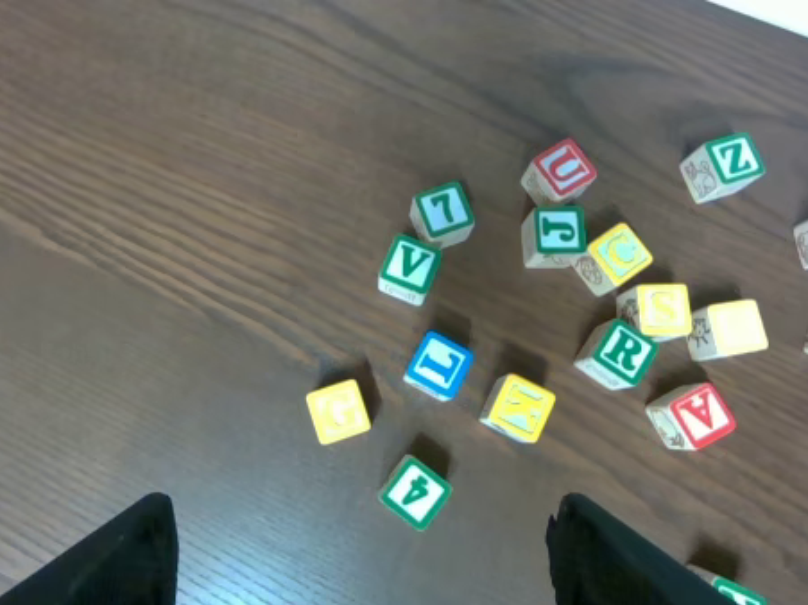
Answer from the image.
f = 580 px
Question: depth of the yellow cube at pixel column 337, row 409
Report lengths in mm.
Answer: 330

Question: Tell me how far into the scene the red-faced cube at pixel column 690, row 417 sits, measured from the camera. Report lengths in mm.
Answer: 327

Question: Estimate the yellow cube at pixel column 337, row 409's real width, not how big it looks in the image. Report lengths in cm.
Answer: 3.0

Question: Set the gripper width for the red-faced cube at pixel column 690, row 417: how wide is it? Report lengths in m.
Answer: 0.039

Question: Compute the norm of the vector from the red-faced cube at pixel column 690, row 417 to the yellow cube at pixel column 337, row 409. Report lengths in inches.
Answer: 7.9

